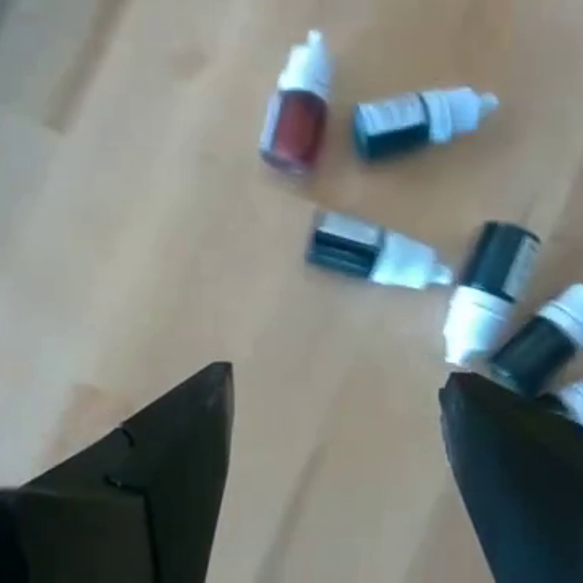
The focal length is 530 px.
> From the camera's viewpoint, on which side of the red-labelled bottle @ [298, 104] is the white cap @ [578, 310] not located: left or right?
left
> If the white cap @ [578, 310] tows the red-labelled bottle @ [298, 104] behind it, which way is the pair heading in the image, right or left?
right
